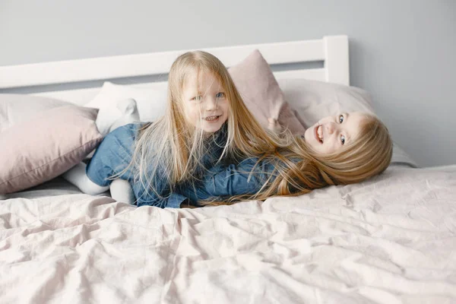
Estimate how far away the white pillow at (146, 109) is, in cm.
178.5
